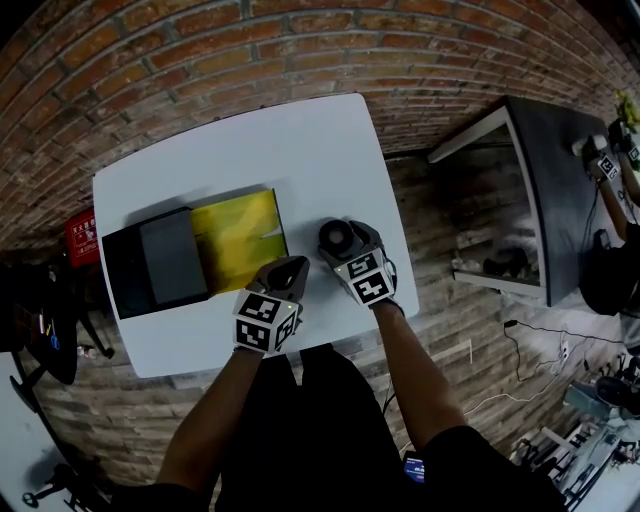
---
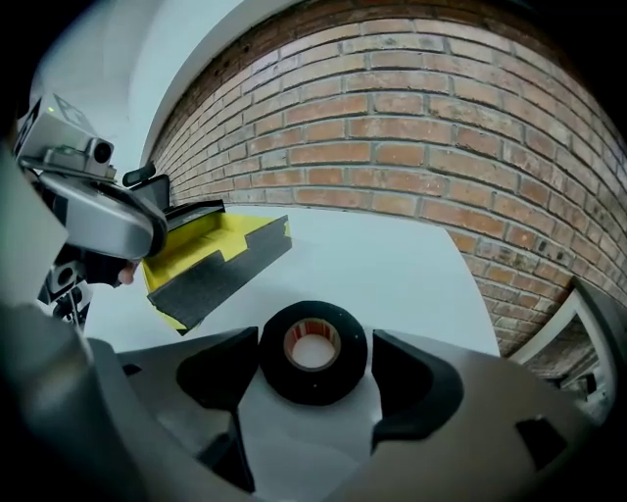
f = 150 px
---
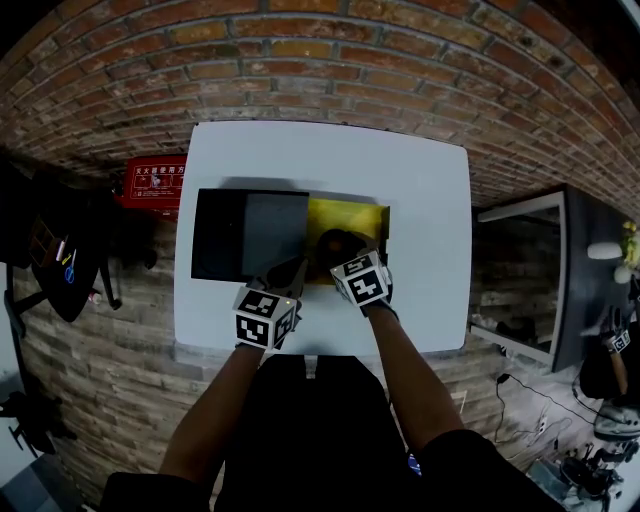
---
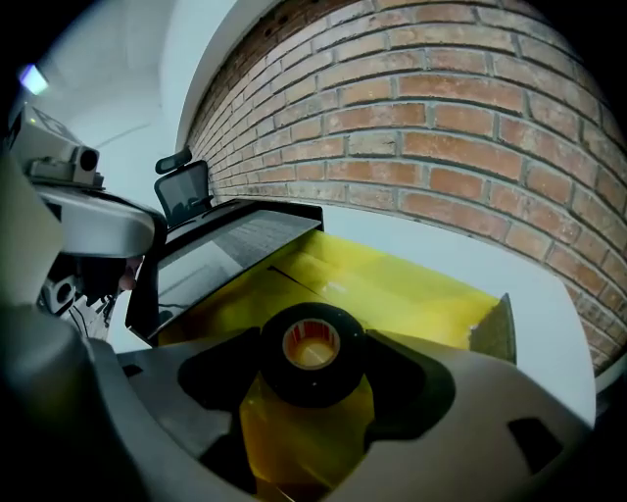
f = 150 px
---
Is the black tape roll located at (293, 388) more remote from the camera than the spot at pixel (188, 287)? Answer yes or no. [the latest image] no
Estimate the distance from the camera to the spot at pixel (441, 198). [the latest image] I'd say 223 millimeters.
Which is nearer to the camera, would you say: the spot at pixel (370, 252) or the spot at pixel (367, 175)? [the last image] the spot at pixel (370, 252)
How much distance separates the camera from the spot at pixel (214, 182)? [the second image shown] Close to 606 millimeters.
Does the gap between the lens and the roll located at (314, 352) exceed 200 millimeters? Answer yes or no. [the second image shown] no
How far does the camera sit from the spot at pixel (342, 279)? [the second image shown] Roughly 173 millimeters from the viewpoint.
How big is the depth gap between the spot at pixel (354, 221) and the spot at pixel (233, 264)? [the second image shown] 184 millimeters more distance.
